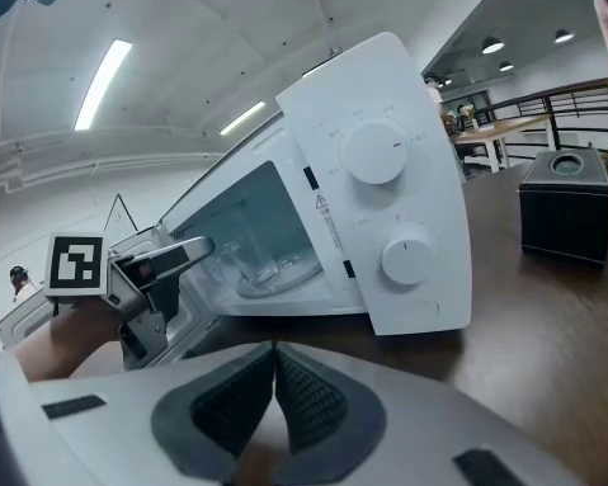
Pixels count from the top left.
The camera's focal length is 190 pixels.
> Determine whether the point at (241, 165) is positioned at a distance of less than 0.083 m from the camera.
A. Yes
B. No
B
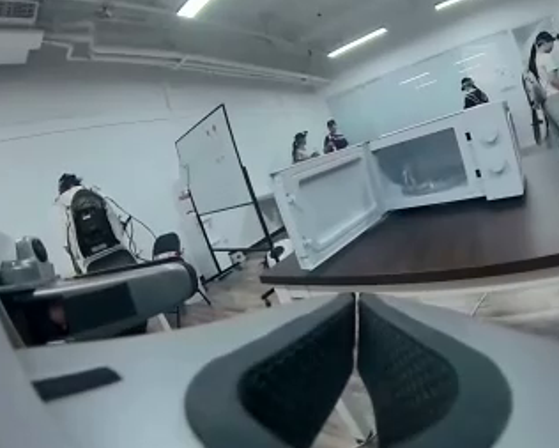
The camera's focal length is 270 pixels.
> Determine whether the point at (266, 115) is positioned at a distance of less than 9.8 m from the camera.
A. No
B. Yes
B
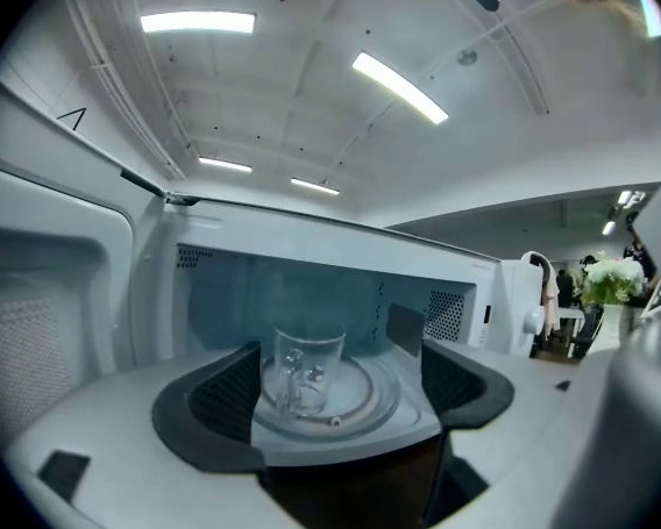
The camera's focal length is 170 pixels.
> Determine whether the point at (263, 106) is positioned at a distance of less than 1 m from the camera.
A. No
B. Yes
A
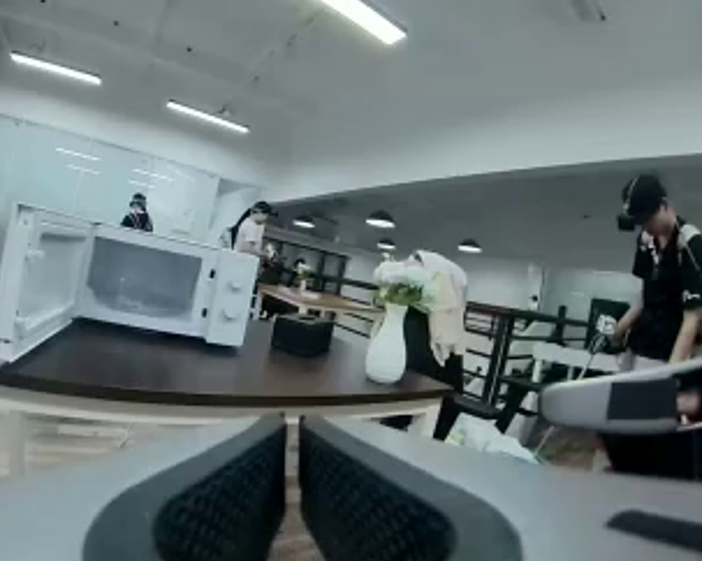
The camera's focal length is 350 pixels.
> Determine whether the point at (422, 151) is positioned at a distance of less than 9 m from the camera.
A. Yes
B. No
A
